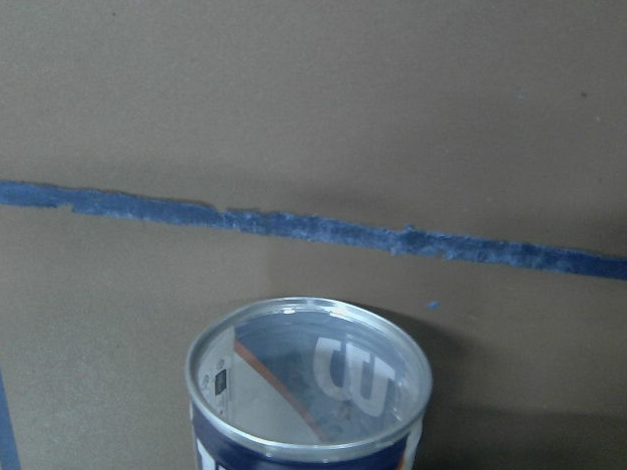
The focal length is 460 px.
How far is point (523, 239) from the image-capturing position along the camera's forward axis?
0.169 meters

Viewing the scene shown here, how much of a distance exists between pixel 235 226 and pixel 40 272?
0.084 meters

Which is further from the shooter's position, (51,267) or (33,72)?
(51,267)

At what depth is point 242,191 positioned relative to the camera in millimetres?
169

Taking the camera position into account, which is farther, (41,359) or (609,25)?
(41,359)

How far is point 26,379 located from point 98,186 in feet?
0.338

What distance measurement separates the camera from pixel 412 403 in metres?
0.154

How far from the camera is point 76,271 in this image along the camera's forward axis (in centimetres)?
18.5

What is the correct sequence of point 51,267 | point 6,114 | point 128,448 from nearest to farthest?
point 6,114 → point 51,267 → point 128,448

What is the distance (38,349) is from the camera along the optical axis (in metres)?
0.201

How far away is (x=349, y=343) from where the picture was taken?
17.7 centimetres

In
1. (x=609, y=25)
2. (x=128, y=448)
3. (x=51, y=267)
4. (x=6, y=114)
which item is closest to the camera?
(x=609, y=25)

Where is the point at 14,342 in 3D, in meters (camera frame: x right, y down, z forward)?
(-0.129, 0.046, 0.200)

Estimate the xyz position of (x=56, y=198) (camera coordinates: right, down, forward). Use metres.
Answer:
(-0.096, -0.014, 0.174)

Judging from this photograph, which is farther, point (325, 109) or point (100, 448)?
point (100, 448)

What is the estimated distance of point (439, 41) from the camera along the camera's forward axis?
0.483ft

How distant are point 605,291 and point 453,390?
2.81 inches

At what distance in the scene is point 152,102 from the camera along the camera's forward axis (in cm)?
15.9

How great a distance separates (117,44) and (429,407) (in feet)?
0.606

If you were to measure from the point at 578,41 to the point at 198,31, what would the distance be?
0.120 meters

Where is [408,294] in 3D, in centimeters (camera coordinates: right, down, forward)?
(3.7, 2.3, 18.0)

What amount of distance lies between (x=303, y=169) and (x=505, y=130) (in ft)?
0.229

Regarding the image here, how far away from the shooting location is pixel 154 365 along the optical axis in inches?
7.89
